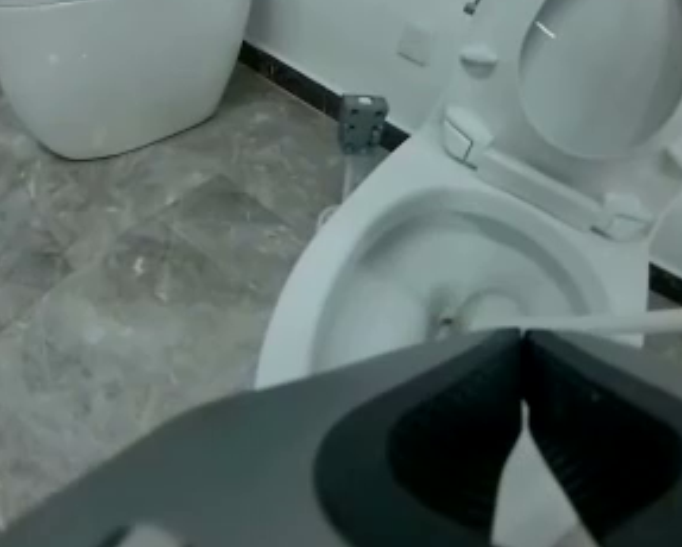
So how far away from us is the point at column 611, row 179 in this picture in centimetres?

~35.0 centimetres

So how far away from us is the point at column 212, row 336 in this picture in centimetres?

~73.2 centimetres

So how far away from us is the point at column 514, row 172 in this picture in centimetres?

~40.4 centimetres

